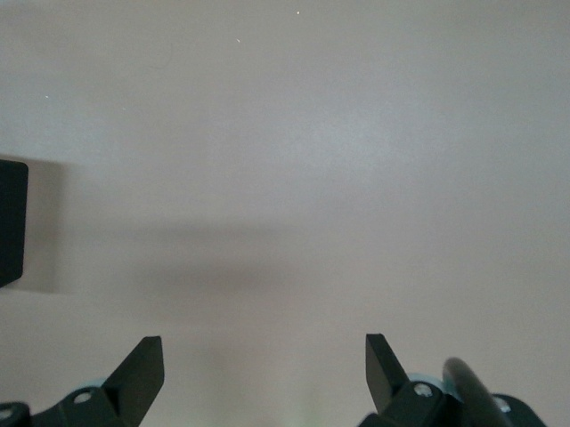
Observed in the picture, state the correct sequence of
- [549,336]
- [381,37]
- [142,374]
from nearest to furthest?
[142,374] → [381,37] → [549,336]

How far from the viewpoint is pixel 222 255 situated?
65.7 cm

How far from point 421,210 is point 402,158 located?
0.10m

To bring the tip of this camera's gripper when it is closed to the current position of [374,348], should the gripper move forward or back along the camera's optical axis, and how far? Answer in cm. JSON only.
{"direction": "back", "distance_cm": 2.6}

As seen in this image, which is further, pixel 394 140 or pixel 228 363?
pixel 228 363

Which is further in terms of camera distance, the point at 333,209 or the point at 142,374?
the point at 333,209

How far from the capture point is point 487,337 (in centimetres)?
66.7

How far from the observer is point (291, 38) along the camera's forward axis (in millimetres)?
611

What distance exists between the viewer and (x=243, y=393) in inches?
27.10

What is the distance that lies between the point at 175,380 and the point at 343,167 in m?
0.53

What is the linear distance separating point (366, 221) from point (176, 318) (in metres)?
0.41

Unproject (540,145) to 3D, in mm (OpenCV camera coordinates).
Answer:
(464, -128, 626)

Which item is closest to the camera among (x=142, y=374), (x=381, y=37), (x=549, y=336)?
(x=142, y=374)

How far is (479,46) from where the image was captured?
60.8 cm

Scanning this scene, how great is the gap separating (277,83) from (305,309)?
1.398ft

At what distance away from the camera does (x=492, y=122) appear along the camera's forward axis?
622 mm

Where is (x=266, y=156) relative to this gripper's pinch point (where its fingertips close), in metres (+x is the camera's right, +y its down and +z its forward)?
(-0.027, -0.168, 0.471)

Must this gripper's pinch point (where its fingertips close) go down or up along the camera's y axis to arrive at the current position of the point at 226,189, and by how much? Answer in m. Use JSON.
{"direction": "up", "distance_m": 0.106}

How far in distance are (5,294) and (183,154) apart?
1.474 feet

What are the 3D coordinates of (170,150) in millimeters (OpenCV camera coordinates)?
(-216, -119, 636)

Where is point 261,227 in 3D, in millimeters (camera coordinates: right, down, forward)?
(-49, 23, 649)

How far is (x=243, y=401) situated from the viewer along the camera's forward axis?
0.69 meters

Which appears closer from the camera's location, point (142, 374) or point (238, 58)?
point (142, 374)

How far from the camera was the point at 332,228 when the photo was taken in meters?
0.65

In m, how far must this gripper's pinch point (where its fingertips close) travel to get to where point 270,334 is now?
0.54

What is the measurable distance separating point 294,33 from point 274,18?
0.143 feet

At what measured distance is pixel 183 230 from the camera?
0.65 meters
